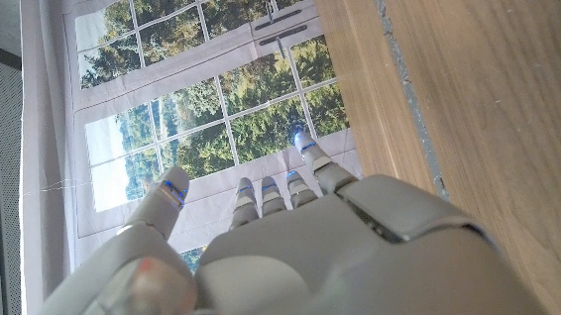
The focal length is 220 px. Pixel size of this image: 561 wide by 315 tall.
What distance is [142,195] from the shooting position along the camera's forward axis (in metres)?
0.544

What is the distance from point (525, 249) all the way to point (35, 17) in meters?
1.151

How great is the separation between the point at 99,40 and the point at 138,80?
0.636 feet

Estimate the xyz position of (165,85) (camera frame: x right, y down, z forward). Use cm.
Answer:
(-31.7, -18.0, 59.0)

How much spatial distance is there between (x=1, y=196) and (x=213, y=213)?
118.7 centimetres

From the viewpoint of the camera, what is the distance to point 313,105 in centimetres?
54.9

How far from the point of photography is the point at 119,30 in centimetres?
63.5

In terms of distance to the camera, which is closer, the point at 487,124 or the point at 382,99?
the point at 487,124

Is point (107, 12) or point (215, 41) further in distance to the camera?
point (107, 12)

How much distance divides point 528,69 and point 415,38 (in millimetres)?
112

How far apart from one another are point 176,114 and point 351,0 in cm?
45.6

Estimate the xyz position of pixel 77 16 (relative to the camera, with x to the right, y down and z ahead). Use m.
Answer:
(-0.633, -0.405, 0.658)

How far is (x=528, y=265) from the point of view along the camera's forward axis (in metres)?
0.176

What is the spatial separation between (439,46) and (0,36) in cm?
186.3

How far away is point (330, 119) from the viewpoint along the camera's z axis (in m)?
0.542

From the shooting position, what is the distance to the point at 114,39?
0.632 m

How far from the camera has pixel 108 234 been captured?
1.750 feet

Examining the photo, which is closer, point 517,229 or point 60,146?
point 517,229

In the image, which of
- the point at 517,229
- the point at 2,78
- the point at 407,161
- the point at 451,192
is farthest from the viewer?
the point at 2,78

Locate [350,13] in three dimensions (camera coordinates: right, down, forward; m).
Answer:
(0.114, -0.219, 0.381)

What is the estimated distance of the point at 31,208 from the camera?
1.749 ft

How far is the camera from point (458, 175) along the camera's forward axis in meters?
0.224

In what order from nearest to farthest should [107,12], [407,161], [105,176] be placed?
1. [407,161]
2. [105,176]
3. [107,12]
